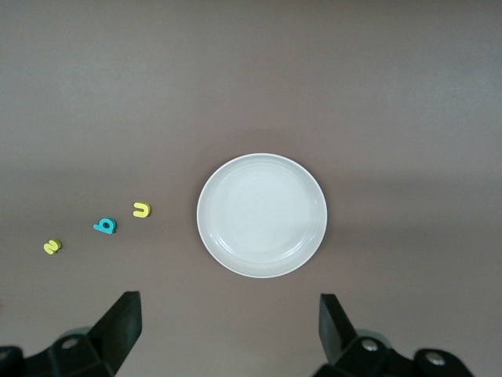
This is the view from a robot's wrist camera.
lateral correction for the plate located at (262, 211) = Right.
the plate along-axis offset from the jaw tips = 31.8 cm.
